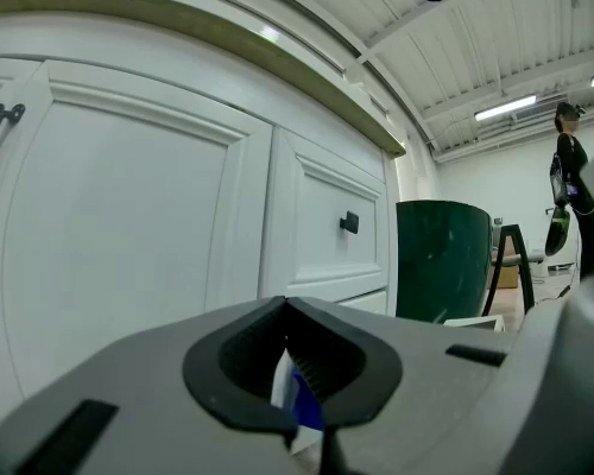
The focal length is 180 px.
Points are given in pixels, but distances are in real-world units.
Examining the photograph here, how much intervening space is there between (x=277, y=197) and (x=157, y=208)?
0.399 ft

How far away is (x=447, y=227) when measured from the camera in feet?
1.795

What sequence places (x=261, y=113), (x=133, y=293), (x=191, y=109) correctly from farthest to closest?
(x=261, y=113) > (x=191, y=109) > (x=133, y=293)

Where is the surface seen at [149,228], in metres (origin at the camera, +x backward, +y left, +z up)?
(-0.124, 0.123, 0.004)

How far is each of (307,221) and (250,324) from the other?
17.0 centimetres

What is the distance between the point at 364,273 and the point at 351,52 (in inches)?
103.33

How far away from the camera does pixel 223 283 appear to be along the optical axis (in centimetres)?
16.1

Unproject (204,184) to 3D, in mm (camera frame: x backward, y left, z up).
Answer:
(-153, 88, 49)

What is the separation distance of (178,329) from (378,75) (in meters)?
3.079

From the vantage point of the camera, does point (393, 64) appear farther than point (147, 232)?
Yes

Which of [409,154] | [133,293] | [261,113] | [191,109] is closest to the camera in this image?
[133,293]

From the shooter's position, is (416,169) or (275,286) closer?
(275,286)

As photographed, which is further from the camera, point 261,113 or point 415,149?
point 415,149

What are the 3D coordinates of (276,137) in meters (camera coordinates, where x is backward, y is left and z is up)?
(-0.198, 0.025, 0.123)

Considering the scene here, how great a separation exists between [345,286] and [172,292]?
0.740 feet

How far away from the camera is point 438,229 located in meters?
0.565

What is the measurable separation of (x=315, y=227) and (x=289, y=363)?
179 mm

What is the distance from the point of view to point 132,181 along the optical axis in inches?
4.43

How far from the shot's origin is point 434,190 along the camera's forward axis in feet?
9.645

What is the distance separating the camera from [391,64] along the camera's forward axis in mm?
1654

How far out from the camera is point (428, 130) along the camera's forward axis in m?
2.692

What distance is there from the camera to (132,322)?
111 mm

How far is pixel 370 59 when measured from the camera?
59.94 inches
